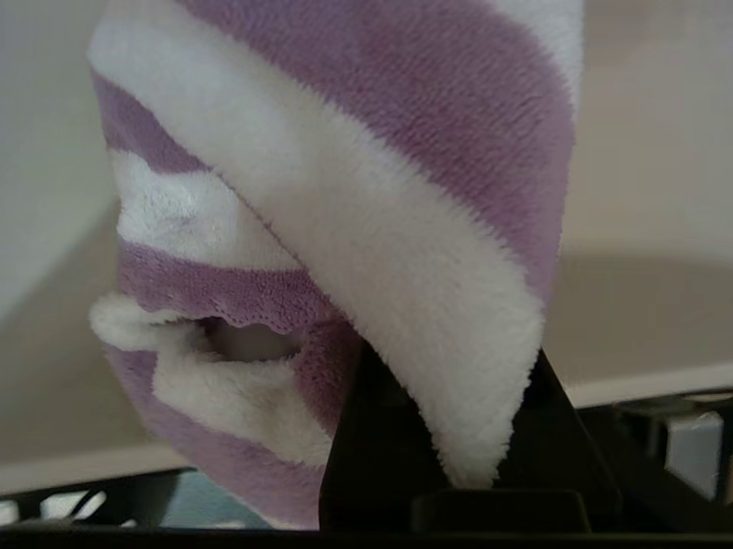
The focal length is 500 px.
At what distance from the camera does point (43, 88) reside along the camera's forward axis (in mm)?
253

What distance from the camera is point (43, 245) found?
0.263m

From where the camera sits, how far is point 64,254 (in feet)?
0.873

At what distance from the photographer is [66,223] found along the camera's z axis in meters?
0.266

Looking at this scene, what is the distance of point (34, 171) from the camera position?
259 millimetres

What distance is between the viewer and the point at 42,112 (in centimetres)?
25.5

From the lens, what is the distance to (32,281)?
0.261m

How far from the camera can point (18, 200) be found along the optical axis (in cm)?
25.7
